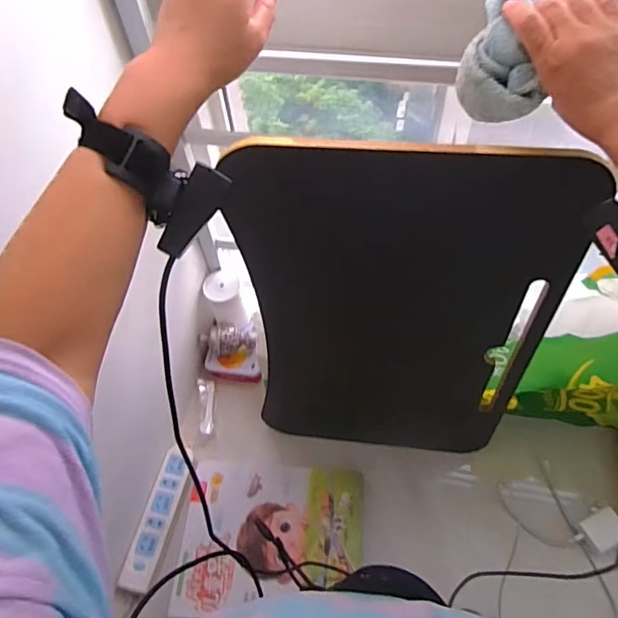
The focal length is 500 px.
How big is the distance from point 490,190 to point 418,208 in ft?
0.28

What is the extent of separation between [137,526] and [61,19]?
742mm

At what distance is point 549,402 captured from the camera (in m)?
0.84

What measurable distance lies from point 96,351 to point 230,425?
65.0 cm

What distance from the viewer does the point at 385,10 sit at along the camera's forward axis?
1.808 ft

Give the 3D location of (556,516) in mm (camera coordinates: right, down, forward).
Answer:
(412, 346, 827)

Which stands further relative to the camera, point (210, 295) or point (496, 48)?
point (210, 295)

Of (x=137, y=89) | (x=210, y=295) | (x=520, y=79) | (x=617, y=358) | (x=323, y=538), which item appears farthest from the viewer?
(x=210, y=295)

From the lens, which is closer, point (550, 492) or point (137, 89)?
point (137, 89)

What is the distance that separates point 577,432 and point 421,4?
73.5 cm

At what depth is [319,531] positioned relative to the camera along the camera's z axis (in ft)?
2.69

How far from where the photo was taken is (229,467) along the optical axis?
88.7 cm

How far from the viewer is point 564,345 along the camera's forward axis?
681mm

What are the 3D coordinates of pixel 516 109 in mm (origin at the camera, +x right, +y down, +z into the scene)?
(183, -176, 438)

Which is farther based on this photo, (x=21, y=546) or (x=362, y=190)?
(x=362, y=190)

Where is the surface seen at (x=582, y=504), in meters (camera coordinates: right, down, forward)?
(0.453, 0.323, 0.821)

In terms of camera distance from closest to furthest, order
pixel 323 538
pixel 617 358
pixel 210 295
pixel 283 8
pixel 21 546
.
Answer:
pixel 21 546, pixel 283 8, pixel 617 358, pixel 323 538, pixel 210 295

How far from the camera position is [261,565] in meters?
0.80

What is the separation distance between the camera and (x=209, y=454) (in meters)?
0.91

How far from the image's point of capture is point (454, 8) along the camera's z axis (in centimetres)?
54.2

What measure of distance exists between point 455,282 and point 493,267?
50mm

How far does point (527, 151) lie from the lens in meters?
0.45

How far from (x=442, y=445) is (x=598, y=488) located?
0.30 m
